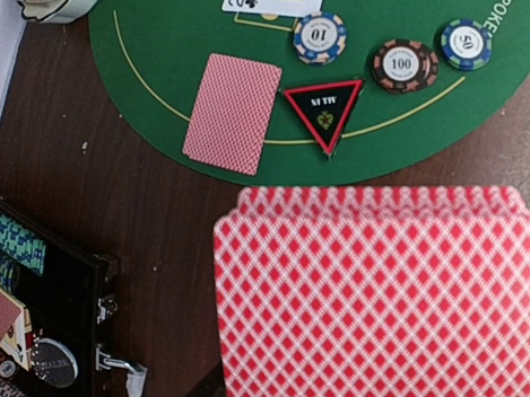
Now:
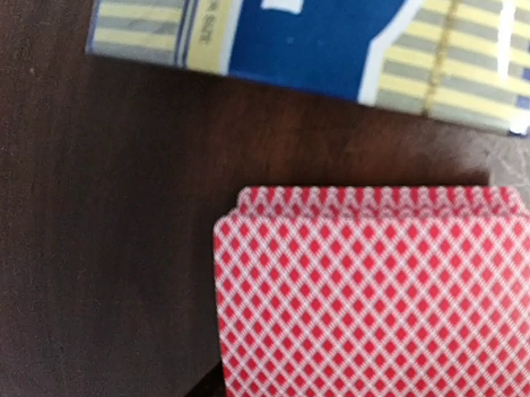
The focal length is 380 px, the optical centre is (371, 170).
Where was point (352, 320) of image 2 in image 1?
moved
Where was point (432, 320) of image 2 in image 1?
moved
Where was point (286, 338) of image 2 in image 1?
moved
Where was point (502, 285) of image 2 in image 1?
moved
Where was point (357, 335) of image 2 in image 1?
moved
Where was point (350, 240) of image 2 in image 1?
moved
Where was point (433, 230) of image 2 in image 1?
moved
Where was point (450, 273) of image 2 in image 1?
moved
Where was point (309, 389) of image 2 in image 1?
moved
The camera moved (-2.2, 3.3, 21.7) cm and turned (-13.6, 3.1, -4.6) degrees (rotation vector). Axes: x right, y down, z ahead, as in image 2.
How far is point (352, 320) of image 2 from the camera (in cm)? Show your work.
Match in image 1: it moved, so can't triangulate
Depth by eye ≈ 6.4 cm
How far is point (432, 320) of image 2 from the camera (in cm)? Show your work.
Match in image 1: it moved, so can't triangulate
Depth by eye ≈ 6.4 cm
